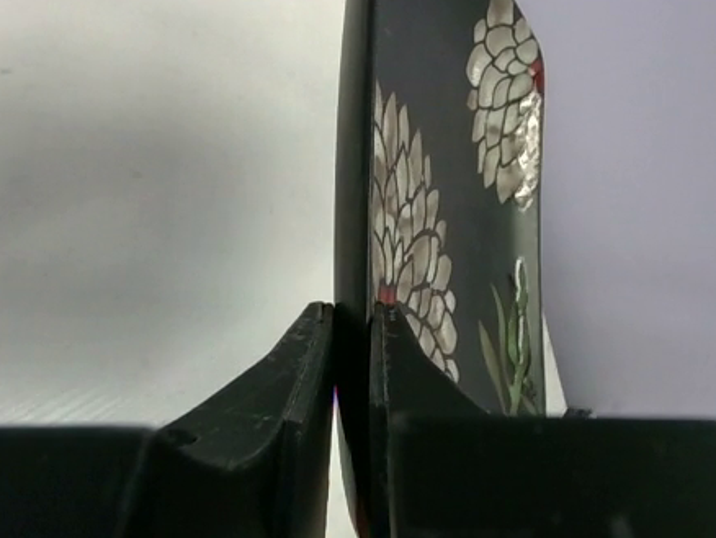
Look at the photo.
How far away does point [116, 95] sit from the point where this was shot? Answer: Around 12.2 inches.
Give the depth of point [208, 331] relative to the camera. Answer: Around 13.7 inches.
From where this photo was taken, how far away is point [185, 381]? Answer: Around 13.2 inches.
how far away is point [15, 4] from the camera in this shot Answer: Around 10.8 inches.
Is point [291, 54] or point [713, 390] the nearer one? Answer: Point [291, 54].
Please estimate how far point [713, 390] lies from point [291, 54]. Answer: Around 23.1 inches.
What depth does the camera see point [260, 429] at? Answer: Around 3.0 inches.
